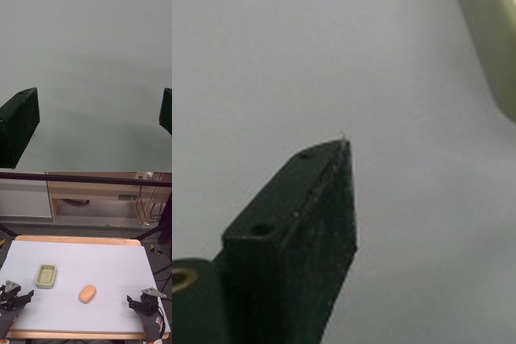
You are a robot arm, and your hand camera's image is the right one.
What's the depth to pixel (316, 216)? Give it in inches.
3.3 in.
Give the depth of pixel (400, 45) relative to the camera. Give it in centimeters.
18.2 cm.
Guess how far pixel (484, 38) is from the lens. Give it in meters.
0.163 m.
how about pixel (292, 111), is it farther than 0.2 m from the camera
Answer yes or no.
No.
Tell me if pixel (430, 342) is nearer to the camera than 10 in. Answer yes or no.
Yes.
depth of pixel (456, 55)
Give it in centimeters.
17.6 cm.
